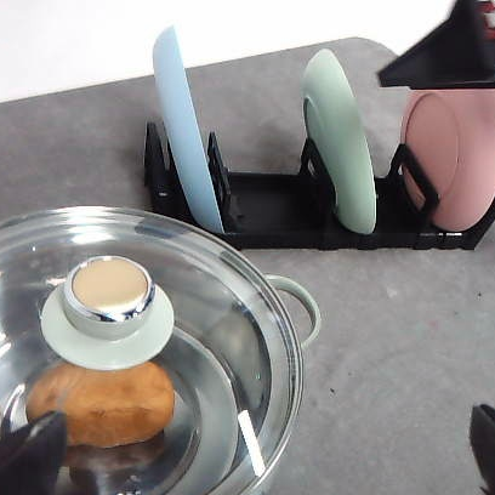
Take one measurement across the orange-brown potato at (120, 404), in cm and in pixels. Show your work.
True size ≈ 9.4 cm
Opposite edges: (25, 406), (173, 404)
Size in the image = √((173 − 25)² + (406 − 404)²) = 148 px
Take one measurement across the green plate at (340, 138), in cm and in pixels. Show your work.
True size ≈ 19.7 cm
Opposite edges: (314, 55), (359, 233)
Size in the image = √((359 − 314)² + (233 − 55)²) = 184 px
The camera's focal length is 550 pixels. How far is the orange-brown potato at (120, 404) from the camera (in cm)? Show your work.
Depth = focal length × true size / size in the image = 550 × 9.4 / 148 = 34.9 cm
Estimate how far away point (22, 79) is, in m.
0.695
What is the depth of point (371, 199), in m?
0.577
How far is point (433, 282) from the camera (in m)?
0.652
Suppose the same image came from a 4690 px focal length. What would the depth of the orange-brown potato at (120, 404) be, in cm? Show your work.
Depth = focal length × true size / size in the image = 4690 × 9.4 / 148 = 297.9 cm
